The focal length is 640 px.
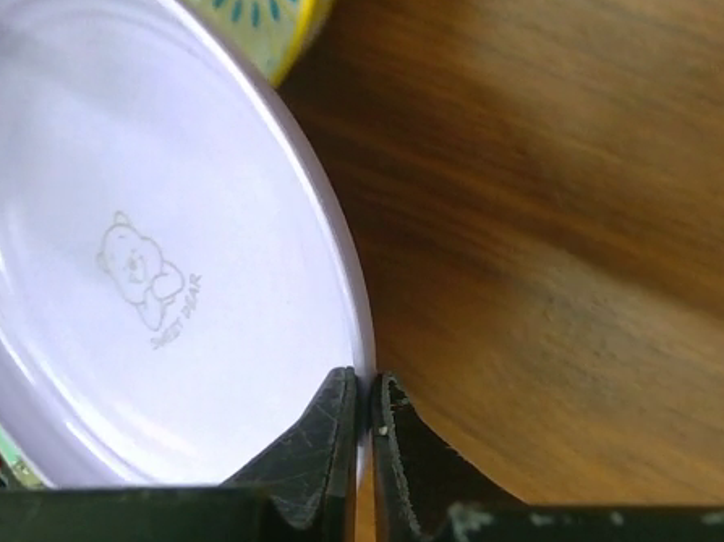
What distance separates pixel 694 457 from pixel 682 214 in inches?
3.13

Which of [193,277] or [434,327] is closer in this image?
[193,277]

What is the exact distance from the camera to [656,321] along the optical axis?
0.633 ft

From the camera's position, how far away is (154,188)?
19.7cm

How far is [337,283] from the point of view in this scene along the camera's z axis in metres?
0.13

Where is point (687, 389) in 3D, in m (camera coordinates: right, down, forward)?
(0.101, 0.037, 0.194)

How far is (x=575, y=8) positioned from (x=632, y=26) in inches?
0.65

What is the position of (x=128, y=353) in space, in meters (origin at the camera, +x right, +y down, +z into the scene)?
(-0.085, 0.030, 0.233)

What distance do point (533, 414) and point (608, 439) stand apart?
0.03m

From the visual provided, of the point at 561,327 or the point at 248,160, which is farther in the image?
the point at 561,327

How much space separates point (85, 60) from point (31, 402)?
0.14 m

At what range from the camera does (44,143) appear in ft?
0.71

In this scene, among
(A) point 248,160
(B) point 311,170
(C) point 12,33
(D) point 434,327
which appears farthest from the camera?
(D) point 434,327

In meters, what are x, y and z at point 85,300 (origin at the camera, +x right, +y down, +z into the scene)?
(-0.103, 0.011, 0.236)

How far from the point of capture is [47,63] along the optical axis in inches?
7.70

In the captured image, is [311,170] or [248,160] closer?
[311,170]

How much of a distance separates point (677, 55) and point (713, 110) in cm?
1.7

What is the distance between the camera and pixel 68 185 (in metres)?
0.22

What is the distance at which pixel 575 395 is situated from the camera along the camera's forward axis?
215 millimetres

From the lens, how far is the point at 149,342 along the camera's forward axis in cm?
22.4

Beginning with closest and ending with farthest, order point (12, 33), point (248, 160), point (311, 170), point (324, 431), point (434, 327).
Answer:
point (324, 431) < point (311, 170) < point (248, 160) < point (12, 33) < point (434, 327)

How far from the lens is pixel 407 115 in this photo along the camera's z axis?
21.9 cm

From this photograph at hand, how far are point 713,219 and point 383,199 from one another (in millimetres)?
108
